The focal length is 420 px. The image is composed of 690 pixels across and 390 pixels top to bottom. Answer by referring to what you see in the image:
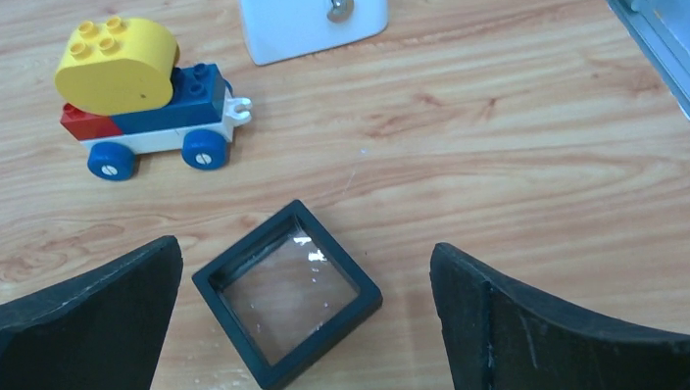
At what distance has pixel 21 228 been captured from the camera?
0.26m

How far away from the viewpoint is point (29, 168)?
0.944 feet

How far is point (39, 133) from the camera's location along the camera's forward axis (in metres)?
0.30

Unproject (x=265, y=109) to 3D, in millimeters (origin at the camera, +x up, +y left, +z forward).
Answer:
(60, 56, 292)

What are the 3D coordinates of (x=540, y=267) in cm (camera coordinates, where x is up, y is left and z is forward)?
(-3.6, -9.8, 21.6)

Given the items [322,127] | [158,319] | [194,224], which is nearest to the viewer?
[158,319]

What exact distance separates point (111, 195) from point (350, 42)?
0.20 meters

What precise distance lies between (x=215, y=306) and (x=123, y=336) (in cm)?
10.0

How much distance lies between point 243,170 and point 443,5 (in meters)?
0.20

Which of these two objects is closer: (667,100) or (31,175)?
(667,100)

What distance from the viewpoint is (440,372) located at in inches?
7.65

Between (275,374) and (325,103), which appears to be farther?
(325,103)

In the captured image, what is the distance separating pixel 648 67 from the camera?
0.902 feet

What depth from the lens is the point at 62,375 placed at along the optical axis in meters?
0.08

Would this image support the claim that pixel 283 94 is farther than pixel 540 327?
Yes

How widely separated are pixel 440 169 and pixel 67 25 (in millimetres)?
366

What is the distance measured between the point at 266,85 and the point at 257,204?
0.328 ft

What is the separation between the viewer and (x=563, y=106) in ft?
0.87

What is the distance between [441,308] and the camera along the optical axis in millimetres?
136

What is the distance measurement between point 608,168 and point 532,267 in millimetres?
77

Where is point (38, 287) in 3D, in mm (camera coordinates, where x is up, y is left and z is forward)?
(-55, 182, 238)

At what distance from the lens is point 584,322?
77 mm

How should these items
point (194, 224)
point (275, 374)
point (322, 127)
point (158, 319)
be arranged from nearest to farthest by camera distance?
point (158, 319) → point (275, 374) → point (194, 224) → point (322, 127)
